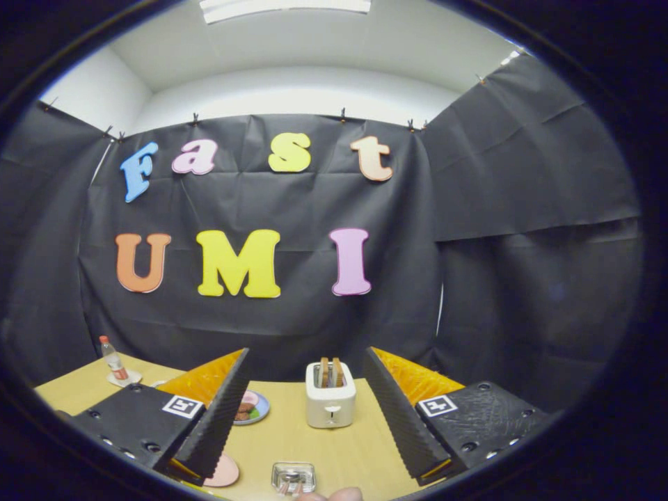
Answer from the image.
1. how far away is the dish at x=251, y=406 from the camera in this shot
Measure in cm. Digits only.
46.8
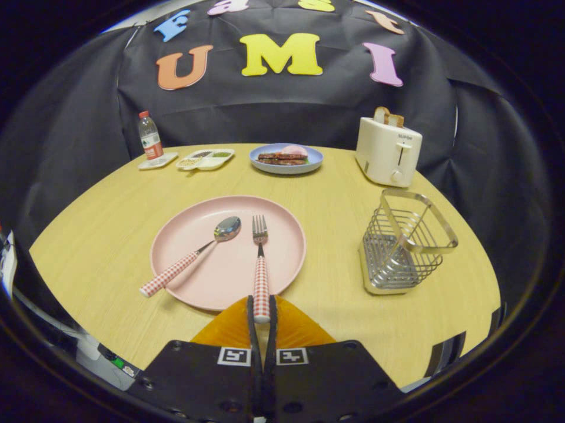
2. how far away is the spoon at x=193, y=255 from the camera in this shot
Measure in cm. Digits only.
19.5
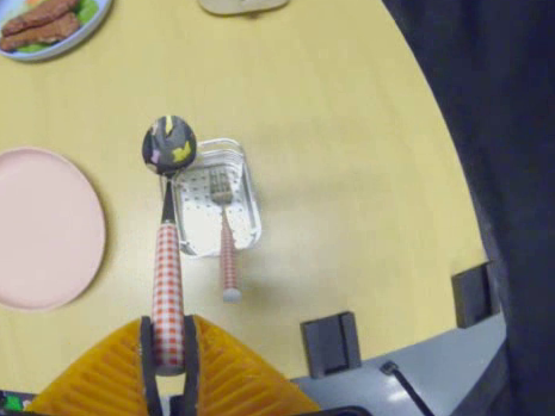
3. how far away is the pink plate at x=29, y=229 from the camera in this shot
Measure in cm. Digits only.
36.8
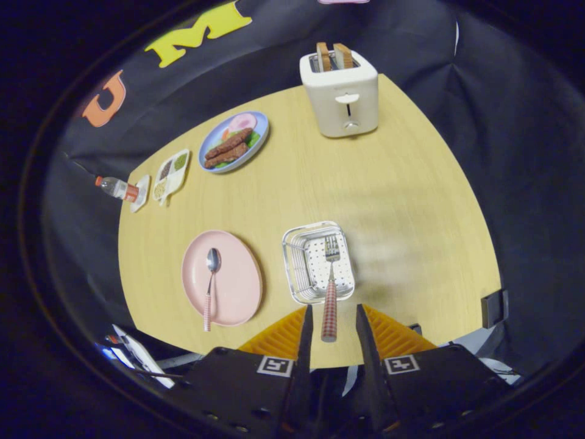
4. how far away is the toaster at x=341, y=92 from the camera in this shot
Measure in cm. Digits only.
23.8
